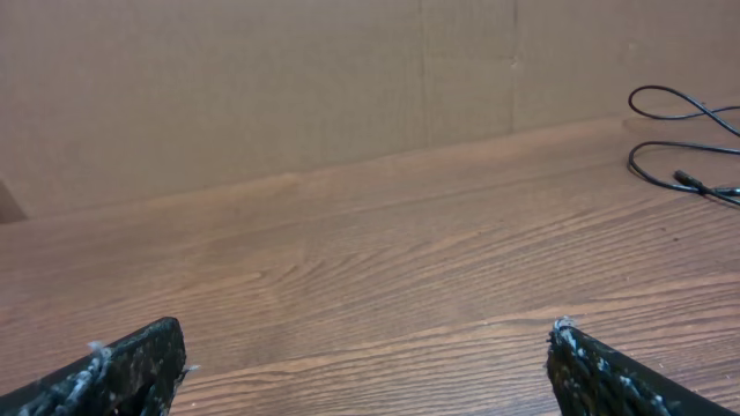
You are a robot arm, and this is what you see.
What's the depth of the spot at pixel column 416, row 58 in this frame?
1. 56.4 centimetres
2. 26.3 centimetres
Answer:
1. 56.4 centimetres
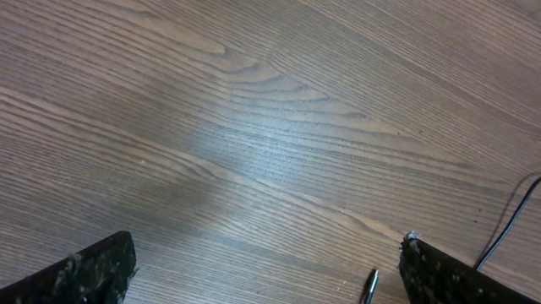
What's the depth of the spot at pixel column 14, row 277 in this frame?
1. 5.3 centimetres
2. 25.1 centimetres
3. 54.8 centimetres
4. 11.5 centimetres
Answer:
2. 25.1 centimetres
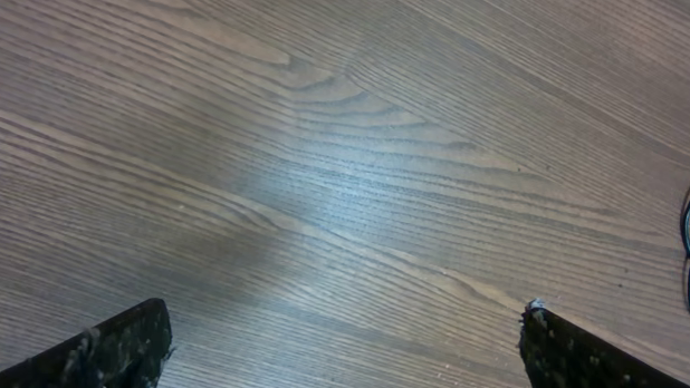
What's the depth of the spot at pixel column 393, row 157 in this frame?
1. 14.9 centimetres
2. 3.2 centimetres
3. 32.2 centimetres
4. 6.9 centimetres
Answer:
3. 32.2 centimetres
